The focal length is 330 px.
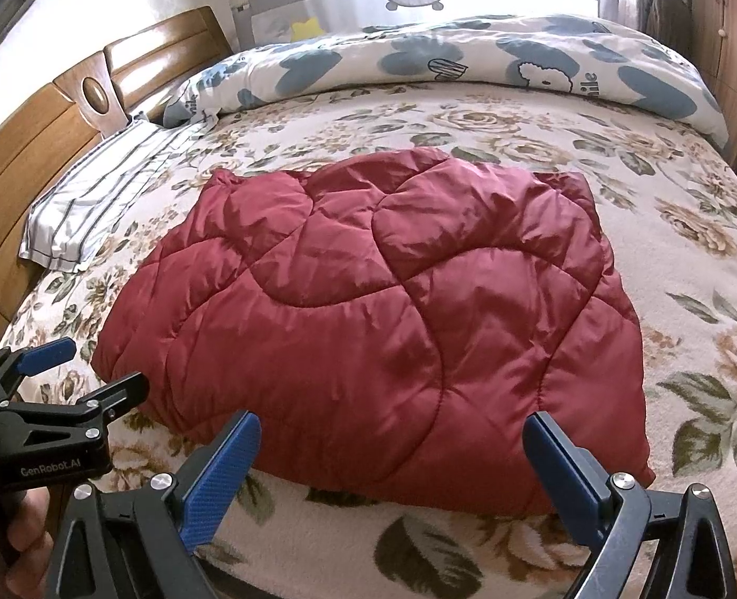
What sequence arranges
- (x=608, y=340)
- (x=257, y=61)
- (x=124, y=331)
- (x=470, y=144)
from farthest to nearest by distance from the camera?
(x=257, y=61), (x=470, y=144), (x=124, y=331), (x=608, y=340)

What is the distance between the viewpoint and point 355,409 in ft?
0.565

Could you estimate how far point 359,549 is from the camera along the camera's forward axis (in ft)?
0.601

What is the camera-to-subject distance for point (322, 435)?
172 millimetres

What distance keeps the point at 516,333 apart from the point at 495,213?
0.096 meters

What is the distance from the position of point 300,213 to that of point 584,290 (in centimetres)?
24.7

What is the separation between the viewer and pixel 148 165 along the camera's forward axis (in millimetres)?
766

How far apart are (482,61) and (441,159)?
657mm

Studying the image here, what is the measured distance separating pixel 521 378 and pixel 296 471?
0.495ft

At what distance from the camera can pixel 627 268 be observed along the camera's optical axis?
11.45 inches

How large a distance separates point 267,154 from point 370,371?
0.611 metres

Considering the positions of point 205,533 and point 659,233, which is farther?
point 659,233

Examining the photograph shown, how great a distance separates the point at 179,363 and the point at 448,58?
90.6 centimetres

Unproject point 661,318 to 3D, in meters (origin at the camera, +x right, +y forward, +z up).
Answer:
(0.308, 0.238, -0.014)

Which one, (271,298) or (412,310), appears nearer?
(412,310)

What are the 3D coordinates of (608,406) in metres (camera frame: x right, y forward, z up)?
(0.142, 0.147, -0.062)

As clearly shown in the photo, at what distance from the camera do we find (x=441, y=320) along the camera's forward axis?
0.191m

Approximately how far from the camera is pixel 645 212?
345mm

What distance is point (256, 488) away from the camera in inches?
8.82

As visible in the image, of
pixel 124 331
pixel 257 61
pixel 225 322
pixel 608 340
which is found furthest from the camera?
pixel 257 61

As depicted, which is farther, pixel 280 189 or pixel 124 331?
pixel 280 189

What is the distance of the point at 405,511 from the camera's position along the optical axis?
196mm

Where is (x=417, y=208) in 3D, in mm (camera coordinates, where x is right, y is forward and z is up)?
(37, 244, 71)
